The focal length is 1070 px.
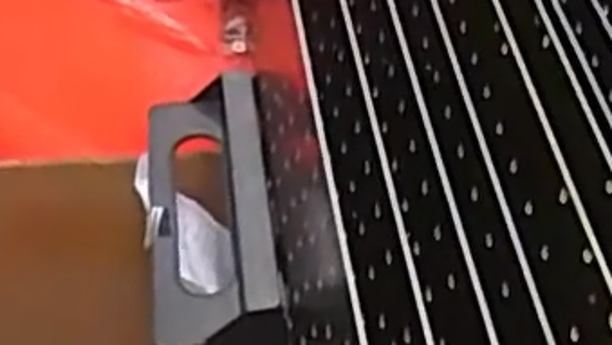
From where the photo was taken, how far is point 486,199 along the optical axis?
339mm

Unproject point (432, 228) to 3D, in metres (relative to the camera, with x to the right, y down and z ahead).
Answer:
(0.040, 0.018, 0.334)

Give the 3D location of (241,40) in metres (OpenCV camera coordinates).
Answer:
(-0.033, -0.067, 0.539)

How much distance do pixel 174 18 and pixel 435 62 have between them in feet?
2.042

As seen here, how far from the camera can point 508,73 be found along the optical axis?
1.260ft

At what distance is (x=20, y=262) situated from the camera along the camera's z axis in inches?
30.13

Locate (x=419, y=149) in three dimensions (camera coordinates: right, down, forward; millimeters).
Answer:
(38, -8, 353)

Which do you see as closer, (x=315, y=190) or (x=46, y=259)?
(x=315, y=190)

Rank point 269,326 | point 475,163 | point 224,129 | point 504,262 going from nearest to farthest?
point 504,262, point 475,163, point 269,326, point 224,129

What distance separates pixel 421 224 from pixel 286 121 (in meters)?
0.101

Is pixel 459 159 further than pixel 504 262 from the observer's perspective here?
Yes

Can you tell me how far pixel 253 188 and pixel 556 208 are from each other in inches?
6.40

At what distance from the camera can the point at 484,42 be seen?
0.396 m

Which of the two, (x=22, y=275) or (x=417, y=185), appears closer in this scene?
(x=417, y=185)

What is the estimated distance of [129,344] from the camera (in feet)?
2.549

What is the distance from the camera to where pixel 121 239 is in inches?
29.05

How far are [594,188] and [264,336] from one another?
145mm

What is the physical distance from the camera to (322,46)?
41.2cm

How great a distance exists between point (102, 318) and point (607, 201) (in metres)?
0.508

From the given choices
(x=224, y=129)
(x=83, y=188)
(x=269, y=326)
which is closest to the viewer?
(x=269, y=326)

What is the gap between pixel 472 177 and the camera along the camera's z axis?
35.0 centimetres

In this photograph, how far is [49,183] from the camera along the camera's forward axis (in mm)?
725

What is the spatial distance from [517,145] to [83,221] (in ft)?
1.424
